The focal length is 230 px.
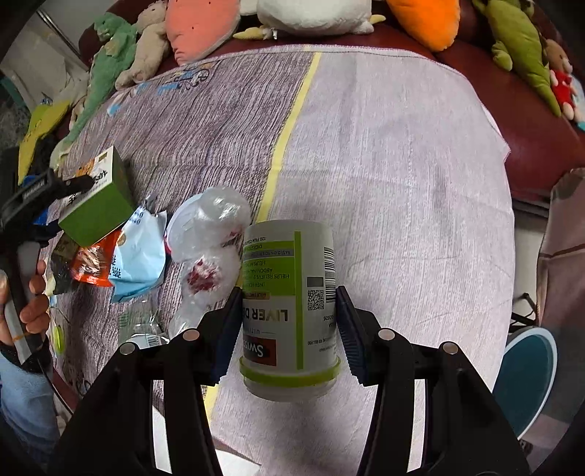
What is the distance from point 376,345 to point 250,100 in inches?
11.58

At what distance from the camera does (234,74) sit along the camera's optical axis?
10.84 inches

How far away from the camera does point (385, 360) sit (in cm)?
6.5

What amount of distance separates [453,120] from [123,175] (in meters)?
0.42

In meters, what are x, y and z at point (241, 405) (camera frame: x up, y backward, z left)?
(-0.145, -0.151, 0.041)

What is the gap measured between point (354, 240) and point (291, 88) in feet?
0.68

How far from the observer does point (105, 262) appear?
0.20 meters

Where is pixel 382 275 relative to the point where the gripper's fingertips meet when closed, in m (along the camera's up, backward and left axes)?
(0.007, -0.031, -0.070)

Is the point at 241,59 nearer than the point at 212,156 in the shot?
No

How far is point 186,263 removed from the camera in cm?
15.4

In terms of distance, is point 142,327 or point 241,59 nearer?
point 142,327

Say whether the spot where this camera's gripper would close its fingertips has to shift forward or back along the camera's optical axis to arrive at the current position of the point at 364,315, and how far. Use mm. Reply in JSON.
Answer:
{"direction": "back", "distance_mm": 39}

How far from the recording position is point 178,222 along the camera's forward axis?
0.627 feet

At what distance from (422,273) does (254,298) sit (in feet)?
0.44

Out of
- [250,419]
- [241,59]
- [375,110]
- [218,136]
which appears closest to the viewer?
[250,419]

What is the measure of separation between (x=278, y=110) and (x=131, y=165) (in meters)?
0.24

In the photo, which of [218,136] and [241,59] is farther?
[241,59]

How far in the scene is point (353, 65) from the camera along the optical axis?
0.23 metres

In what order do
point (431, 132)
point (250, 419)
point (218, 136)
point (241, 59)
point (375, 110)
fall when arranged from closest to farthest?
point (250, 419), point (431, 132), point (375, 110), point (218, 136), point (241, 59)

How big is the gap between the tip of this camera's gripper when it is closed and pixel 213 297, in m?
0.06

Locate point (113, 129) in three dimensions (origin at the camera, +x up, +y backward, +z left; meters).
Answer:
(0.231, -0.332, 0.377)

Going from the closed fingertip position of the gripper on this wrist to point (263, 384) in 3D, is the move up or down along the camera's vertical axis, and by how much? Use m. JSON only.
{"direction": "down", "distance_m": 0.030}

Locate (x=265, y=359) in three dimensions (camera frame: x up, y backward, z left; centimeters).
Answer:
(-5.5, -9.0, 1.0)

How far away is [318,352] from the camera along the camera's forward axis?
0.300 ft

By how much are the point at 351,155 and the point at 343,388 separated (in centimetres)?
20.1

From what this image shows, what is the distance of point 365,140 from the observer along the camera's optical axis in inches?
7.77

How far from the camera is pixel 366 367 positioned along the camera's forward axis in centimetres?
6.4
